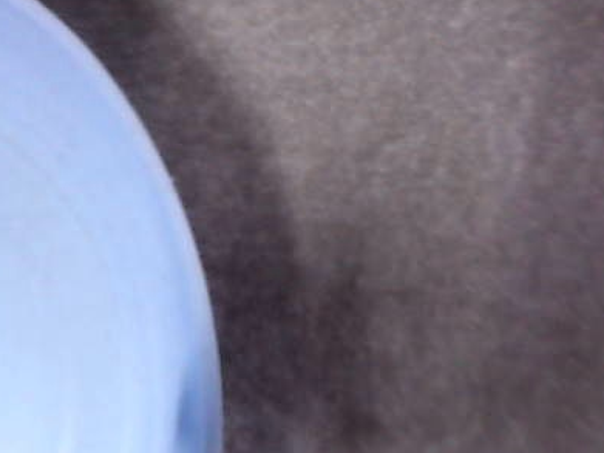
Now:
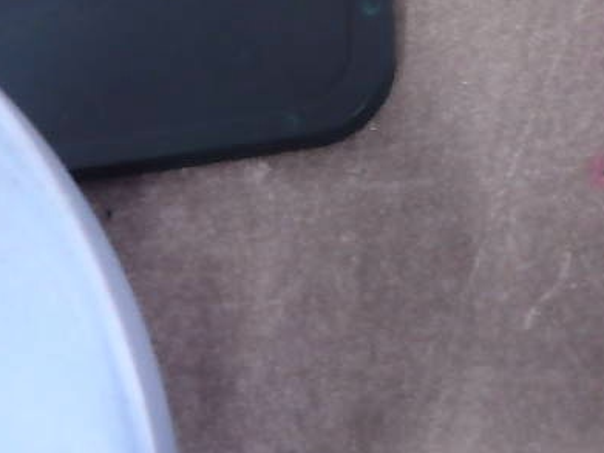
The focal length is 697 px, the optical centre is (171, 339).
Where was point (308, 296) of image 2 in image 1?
[433, 161]
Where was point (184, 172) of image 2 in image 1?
out of view
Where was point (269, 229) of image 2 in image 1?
[378, 31]
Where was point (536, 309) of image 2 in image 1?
out of view
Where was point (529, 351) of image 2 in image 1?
out of view
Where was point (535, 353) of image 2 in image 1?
out of view
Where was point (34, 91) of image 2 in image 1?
out of view
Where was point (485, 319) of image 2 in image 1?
out of view
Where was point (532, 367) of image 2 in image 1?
out of view
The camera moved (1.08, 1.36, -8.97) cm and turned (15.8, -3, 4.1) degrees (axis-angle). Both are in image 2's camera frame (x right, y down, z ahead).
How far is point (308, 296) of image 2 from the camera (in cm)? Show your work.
Same point in image 1: (433, 161)
Lens distortion: small
Without the rotation = (433, 161) rotated by (-15.8, 3, -4.1) degrees = (459, 336)
Disparity in x = 459 - 308 = 151 px
Pixels from centre = 459 - 171 = 288 px
Depth = (focal length · move right - pixels from centre · move ahead) / disparity = (697 · 1.08 - 288 · (-8.97)) / 151 = (752.76 - (-2583.36)) / 151 = 3336.12 / 151 = 22.1 cm
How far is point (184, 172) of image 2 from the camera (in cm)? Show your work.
Same point in image 1: out of view, so can't triangulate
Estimated depth ≈ 24.8 cm
